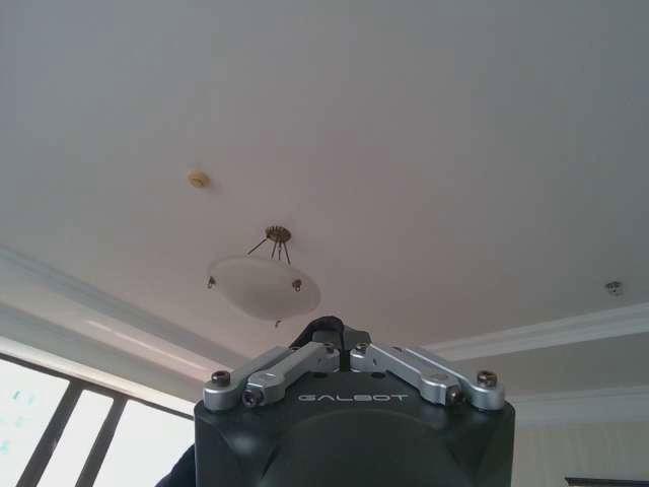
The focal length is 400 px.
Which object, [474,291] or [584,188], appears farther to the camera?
[474,291]

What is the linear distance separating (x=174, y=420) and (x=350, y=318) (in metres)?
3.496

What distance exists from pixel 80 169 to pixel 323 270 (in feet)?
4.757

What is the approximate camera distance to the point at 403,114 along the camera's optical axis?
151.3cm

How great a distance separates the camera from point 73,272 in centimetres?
306.7

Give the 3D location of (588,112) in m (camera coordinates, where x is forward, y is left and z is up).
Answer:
(1.384, -0.943, 0.472)

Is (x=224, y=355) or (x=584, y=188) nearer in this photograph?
(x=584, y=188)

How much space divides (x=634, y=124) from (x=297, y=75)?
1.210 metres

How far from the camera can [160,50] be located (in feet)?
4.795

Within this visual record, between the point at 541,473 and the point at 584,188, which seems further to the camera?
the point at 541,473

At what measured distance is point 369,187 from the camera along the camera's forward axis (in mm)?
1845

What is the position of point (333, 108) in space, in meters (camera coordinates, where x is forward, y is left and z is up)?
(1.540, -0.051, 0.537)

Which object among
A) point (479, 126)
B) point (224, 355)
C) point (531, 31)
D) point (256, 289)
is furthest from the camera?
point (224, 355)

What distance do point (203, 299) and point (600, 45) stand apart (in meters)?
2.771

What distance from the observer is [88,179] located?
2.108 meters

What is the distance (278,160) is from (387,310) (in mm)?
1437

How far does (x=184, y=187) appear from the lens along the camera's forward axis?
205.0 centimetres

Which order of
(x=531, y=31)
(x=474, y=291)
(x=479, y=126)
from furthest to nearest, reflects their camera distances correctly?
(x=474, y=291) > (x=479, y=126) > (x=531, y=31)

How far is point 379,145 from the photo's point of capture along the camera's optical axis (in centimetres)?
164.7

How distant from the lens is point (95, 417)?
4.667m

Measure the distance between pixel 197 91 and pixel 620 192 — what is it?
1.779 meters

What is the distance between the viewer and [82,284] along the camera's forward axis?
322.3 centimetres

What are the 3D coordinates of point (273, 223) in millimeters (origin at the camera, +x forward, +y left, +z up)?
(2171, 254, 124)
